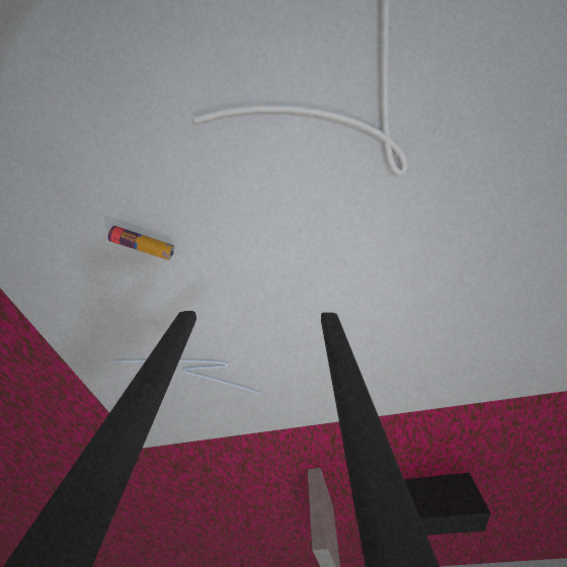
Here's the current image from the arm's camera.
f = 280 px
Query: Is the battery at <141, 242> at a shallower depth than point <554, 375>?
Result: yes
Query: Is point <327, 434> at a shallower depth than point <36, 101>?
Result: no
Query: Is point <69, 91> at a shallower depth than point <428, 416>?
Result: yes
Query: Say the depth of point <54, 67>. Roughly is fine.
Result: 24 centimetres
